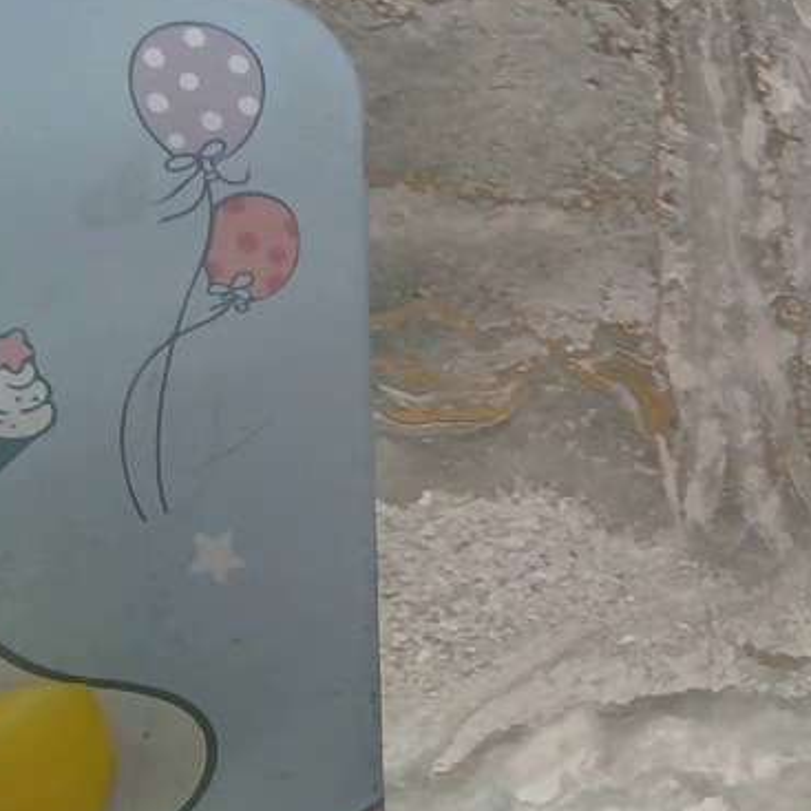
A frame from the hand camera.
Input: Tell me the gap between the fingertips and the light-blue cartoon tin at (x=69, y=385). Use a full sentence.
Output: The light-blue cartoon tin at (x=69, y=385) sits 6.4 cm from the gripper's fingertips.
